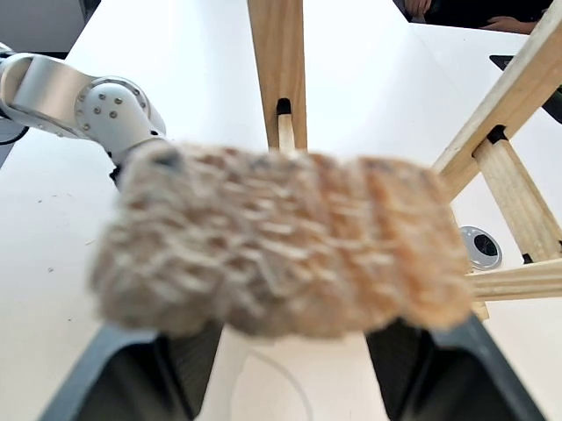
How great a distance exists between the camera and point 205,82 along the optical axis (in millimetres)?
421

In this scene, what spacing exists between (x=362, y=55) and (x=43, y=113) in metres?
0.500

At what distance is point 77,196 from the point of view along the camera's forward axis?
29.8 cm

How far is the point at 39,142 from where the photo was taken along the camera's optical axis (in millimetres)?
333

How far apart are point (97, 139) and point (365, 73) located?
436mm

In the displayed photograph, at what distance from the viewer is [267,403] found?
0.211m

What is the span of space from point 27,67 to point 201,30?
38.6cm

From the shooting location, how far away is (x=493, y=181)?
0.142 m

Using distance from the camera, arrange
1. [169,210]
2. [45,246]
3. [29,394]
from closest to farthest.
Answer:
[169,210]
[29,394]
[45,246]

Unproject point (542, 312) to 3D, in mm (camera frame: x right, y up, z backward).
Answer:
(260, -91, -267)

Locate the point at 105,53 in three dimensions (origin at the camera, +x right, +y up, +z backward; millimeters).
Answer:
(-298, 280, -439)

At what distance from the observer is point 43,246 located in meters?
0.266

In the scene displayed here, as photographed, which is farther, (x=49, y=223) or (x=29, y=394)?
(x=49, y=223)

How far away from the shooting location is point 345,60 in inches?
19.18

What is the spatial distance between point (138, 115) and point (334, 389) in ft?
0.909

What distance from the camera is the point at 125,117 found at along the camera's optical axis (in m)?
0.216

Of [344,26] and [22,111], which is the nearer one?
[22,111]

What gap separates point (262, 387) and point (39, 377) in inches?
6.99

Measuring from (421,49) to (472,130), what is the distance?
515 millimetres

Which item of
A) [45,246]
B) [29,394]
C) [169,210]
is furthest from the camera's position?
[45,246]

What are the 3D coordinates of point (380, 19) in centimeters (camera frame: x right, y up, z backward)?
(21.0, 45.0, -59.0)

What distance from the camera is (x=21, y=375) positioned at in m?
0.209

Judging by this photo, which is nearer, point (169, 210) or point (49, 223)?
point (169, 210)
